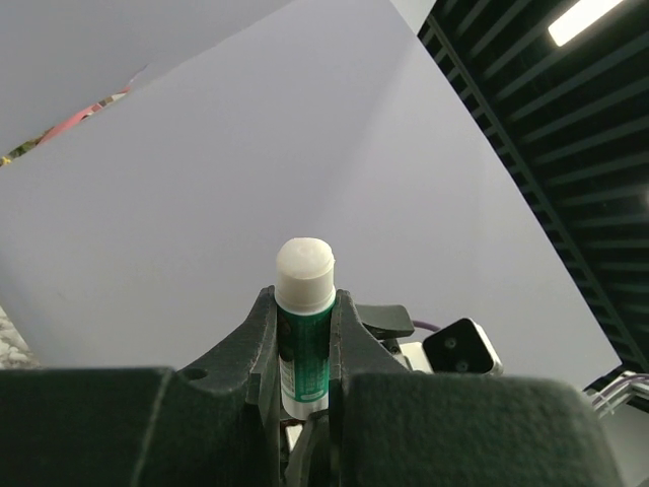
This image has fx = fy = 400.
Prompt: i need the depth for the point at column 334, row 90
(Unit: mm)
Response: It's 789mm away.

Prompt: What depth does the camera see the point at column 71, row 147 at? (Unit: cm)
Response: 76cm or so.

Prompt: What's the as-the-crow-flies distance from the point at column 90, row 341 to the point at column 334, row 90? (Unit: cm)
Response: approx 67cm

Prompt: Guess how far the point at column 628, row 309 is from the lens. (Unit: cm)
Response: It's 289cm away.

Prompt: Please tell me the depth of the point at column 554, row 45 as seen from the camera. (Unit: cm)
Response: Maybe 227cm.

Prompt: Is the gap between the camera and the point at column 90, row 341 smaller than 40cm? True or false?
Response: False

